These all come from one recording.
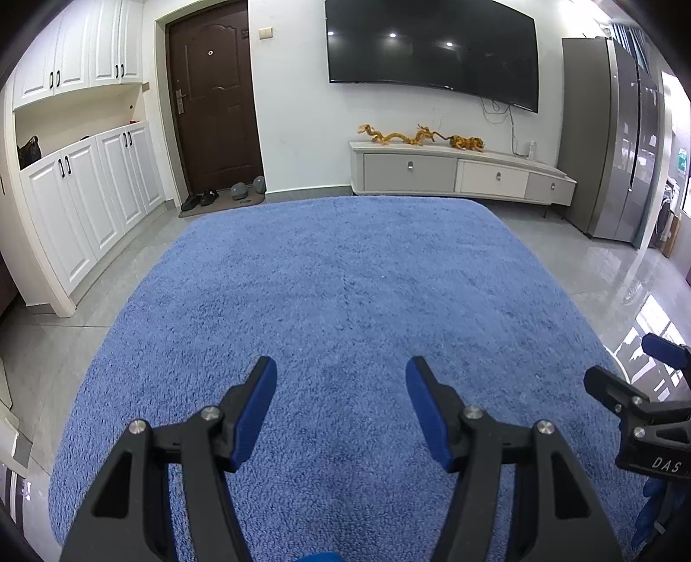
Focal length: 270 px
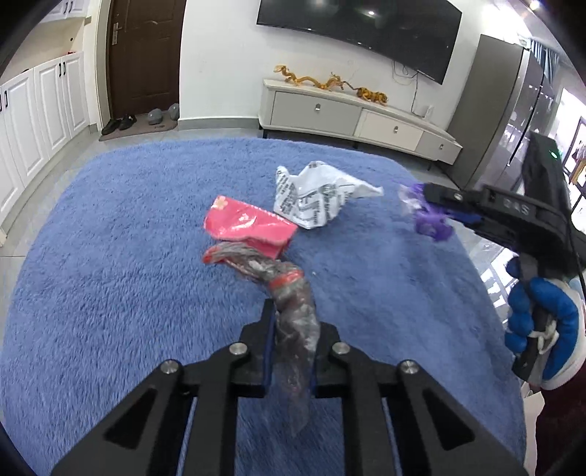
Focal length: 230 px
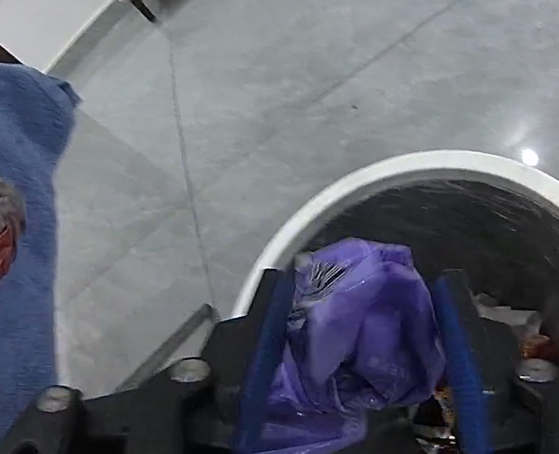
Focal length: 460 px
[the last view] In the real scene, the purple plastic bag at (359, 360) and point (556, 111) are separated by 20.5 in, point to point.
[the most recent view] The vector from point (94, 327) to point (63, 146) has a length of 20.5 in.
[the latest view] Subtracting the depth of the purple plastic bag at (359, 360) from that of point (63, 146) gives 14.2 in.
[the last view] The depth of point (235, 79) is 36.4 in.
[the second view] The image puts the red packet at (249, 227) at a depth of 6.1 in.
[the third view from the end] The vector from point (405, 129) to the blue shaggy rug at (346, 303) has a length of 66.8 in.
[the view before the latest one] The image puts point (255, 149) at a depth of 12.2 in.
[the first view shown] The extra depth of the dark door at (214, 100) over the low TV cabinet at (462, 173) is 11.2 in.
